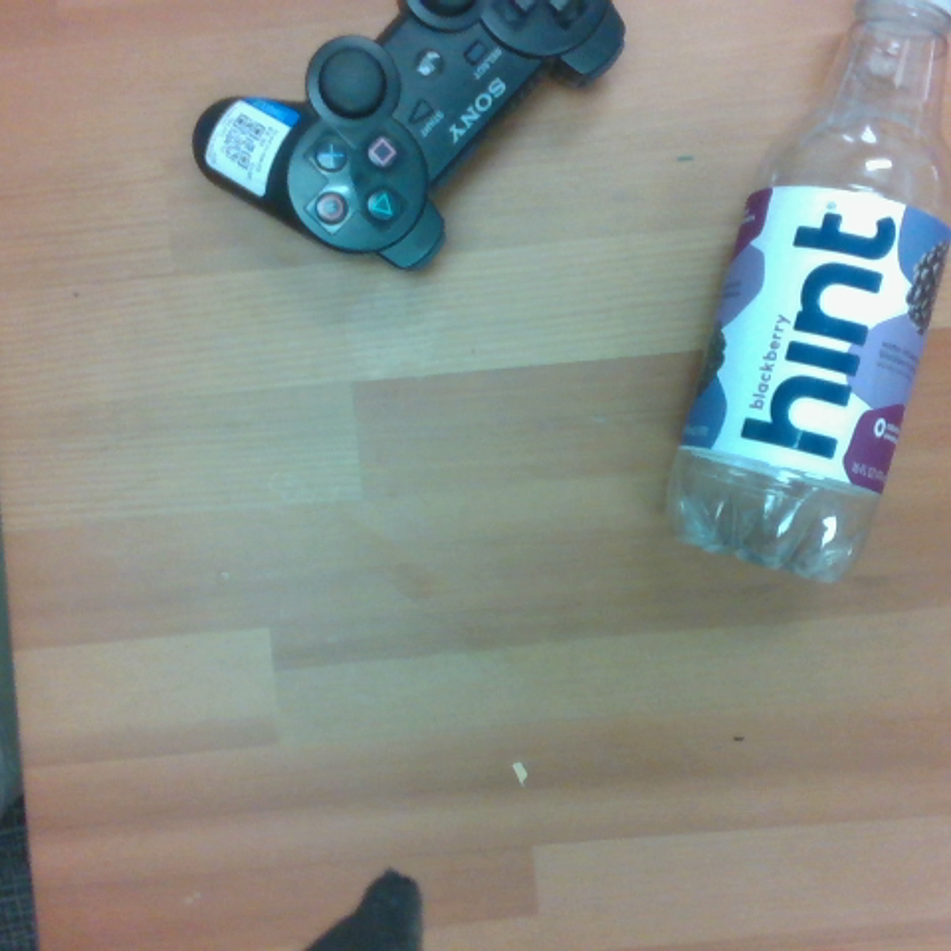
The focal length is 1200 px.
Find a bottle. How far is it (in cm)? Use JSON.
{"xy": [805, 387], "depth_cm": 36.2}
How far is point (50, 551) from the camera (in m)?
0.423
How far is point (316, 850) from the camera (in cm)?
42.0
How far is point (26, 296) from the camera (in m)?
0.425
